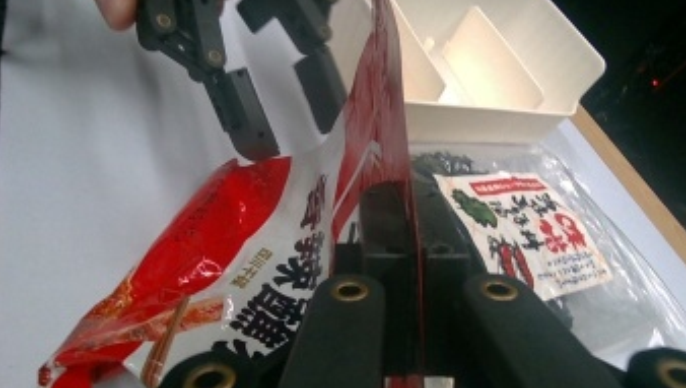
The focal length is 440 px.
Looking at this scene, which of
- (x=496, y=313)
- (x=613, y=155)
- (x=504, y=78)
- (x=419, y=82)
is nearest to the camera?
(x=496, y=313)

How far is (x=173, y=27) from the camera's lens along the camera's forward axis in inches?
7.24

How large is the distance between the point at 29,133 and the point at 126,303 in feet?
0.393

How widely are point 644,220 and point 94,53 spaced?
0.486 meters

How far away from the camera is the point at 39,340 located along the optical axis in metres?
0.187

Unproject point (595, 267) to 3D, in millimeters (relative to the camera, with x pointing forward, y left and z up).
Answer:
(307, -180, -52)

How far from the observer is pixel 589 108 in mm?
1690

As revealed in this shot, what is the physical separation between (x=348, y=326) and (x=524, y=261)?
9.57 inches

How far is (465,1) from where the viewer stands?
1.351 feet

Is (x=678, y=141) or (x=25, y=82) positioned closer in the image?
(x=25, y=82)

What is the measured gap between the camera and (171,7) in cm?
18.4

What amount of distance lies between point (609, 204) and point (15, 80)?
1.557ft

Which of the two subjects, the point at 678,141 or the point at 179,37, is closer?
the point at 179,37

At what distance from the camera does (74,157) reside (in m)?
0.241

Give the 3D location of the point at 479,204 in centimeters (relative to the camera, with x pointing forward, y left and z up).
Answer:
(29.5, -9.3, -0.7)

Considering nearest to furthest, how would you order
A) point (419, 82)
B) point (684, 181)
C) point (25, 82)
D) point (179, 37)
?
point (179, 37), point (25, 82), point (419, 82), point (684, 181)

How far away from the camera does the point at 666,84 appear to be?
154.3cm

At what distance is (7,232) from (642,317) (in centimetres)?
41.1

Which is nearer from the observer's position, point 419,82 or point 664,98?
point 419,82

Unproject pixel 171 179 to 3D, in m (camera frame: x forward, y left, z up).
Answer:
(0.254, 0.097, 0.008)

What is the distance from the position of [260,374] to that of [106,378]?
16.5cm

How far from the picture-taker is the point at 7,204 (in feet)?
0.706

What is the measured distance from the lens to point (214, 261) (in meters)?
0.204
